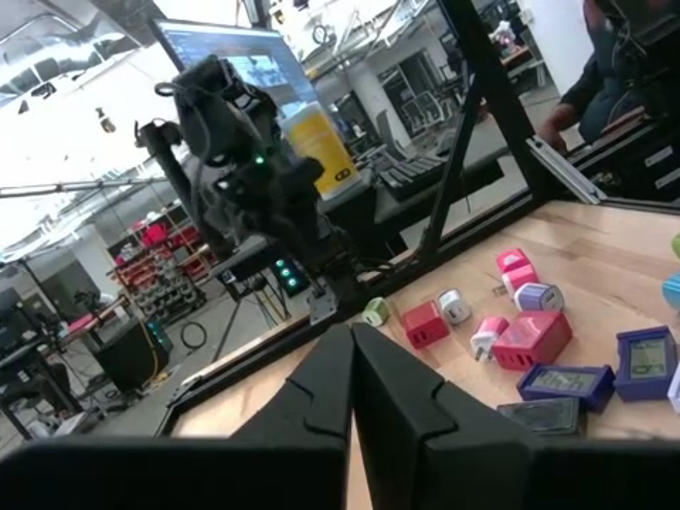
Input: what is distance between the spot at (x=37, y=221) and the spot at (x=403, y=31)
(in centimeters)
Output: Around 440.8 centimeters.
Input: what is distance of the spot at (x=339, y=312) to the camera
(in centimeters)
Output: The spot at (x=339, y=312) sits about 77.3 centimeters away.
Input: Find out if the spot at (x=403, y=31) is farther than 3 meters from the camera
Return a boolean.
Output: True
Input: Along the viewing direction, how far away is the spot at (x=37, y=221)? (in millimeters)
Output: Estimated at 4793 millimeters.
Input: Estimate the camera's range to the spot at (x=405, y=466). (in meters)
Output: 0.065 meters from the camera.
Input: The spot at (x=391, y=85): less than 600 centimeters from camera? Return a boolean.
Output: True
